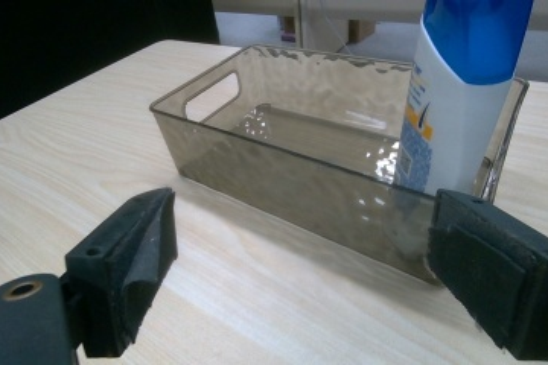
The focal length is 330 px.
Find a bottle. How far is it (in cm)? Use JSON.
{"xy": [454, 107], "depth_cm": 14.5}
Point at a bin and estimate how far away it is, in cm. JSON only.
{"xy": [268, 163], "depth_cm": 23.1}
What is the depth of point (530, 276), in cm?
6.5
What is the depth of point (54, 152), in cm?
39.9
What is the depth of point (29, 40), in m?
0.884
